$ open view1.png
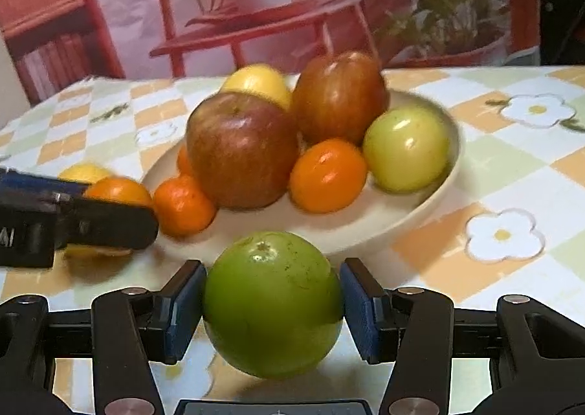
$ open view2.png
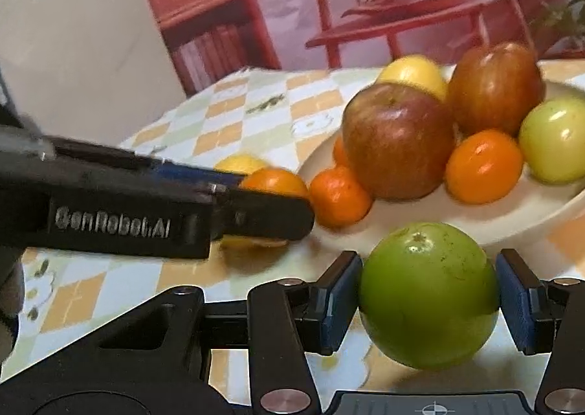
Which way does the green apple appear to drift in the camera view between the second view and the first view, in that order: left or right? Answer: left
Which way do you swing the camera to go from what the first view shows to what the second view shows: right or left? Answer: left
